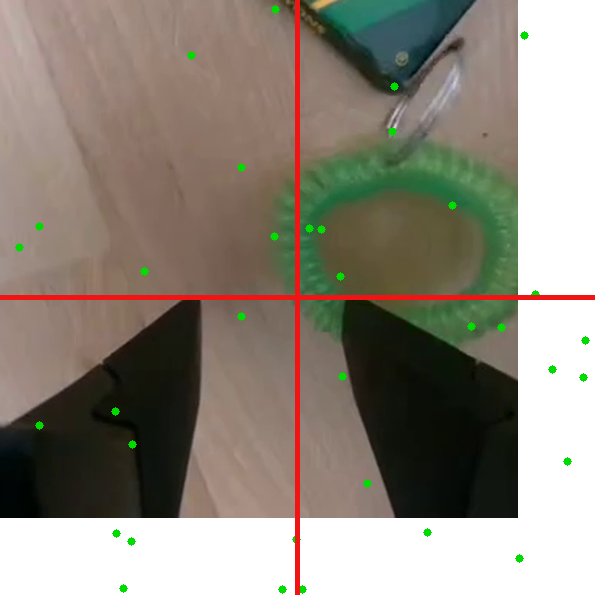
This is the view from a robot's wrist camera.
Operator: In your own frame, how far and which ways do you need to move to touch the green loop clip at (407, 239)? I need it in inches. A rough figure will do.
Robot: Right: 1 in, up: 1 in and forward: 0 in
